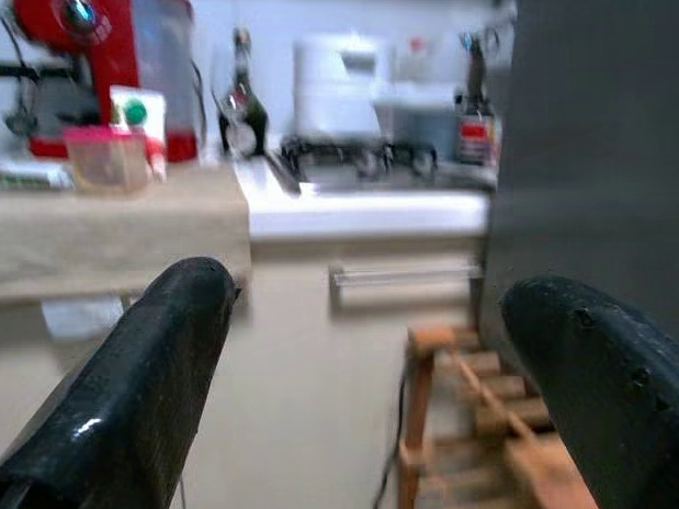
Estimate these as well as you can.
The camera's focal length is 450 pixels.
Depth to point x=671, y=388, please.
A) 6.1 centimetres
B) 11.2 centimetres
Answer: A)
What distance is point x=358, y=433 from the camera at?
A) 61.9 centimetres
B) 216.7 centimetres
C) 94.0 centimetres
D) 142.7 centimetres
Answer: A)
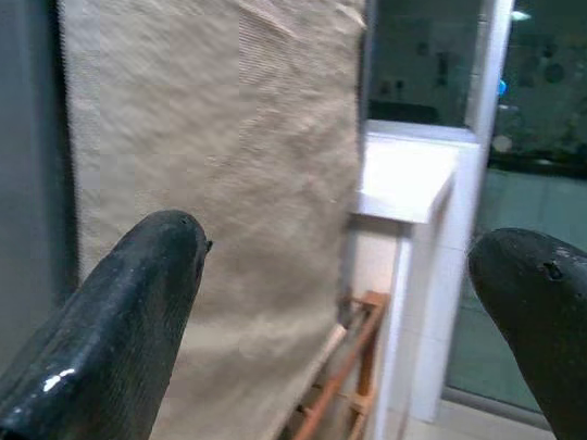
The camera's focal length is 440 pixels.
Depth to point x=560, y=280, please.
A) 4.1 centimetres
B) 7.1 centimetres
Answer: B)
What distance is point x=303, y=256 from the camera at?
A) 17.7 centimetres
B) 38.3 centimetres
Answer: B)
